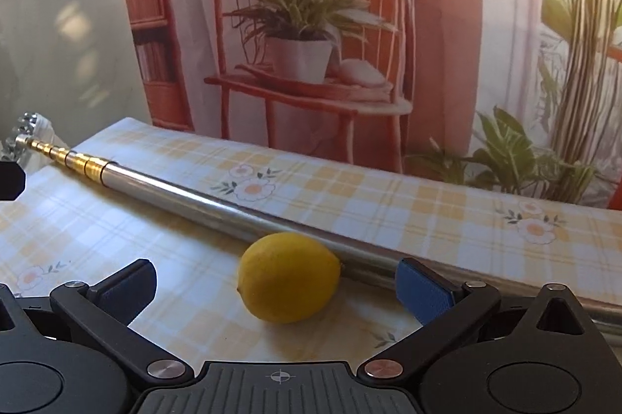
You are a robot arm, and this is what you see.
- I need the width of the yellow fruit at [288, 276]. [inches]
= 2.3
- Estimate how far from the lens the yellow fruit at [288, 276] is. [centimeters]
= 20.2
